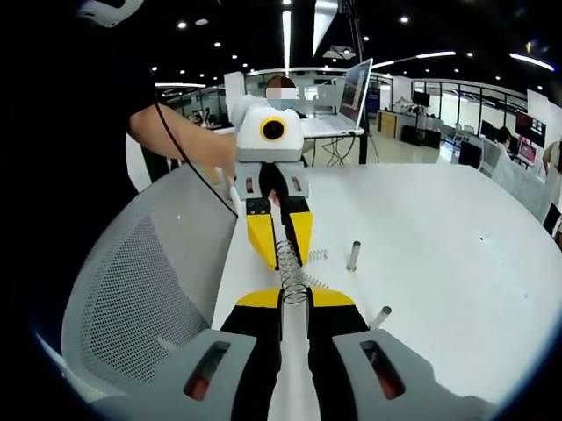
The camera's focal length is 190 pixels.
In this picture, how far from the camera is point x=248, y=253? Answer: 33.4cm
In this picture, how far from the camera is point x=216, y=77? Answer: 399.7cm
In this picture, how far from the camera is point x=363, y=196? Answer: 47.5cm
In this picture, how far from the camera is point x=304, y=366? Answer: 15.9cm
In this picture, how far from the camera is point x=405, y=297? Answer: 21.7cm
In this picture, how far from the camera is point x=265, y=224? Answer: 18.1cm
